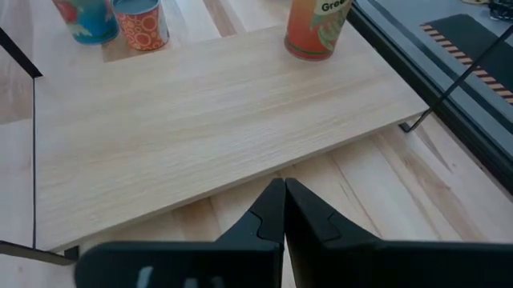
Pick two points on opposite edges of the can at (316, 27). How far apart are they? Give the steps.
True size: about 6.1 cm
Edges: (289, 22), (340, 32)
Apparent size = sqrt((340 - 289)^2 + (32 - 22)^2) = 52 px
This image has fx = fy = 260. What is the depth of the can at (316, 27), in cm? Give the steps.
Distance from the camera = focal length * true size / apparent size = 260 * 6.1 / 52 = 30.5 cm
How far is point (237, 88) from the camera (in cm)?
29.8
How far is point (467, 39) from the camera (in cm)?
202.7
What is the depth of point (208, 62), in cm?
31.6
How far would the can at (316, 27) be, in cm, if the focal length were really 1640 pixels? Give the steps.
Distance from the camera = focal length * true size / apparent size = 1640 * 6.1 / 52 = 192.4 cm
